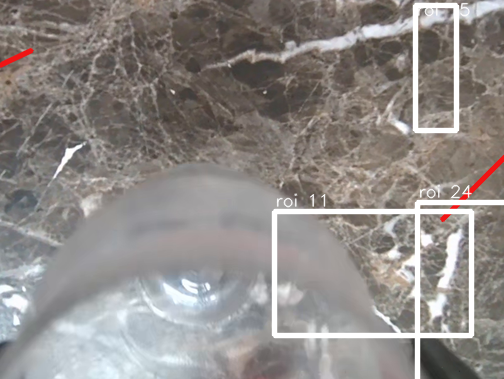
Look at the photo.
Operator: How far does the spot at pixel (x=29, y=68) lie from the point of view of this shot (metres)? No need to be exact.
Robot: 0.16 m
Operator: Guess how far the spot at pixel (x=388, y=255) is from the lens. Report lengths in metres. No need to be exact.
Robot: 0.20 m
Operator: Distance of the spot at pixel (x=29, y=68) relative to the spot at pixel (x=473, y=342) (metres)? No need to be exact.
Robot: 0.23 m
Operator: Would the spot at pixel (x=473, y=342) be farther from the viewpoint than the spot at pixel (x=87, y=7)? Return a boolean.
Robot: true
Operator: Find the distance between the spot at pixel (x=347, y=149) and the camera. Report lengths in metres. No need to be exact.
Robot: 0.19 m
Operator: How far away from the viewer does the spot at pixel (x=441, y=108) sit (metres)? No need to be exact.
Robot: 0.19 m
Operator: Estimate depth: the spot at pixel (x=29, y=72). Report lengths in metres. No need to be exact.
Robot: 0.16 m
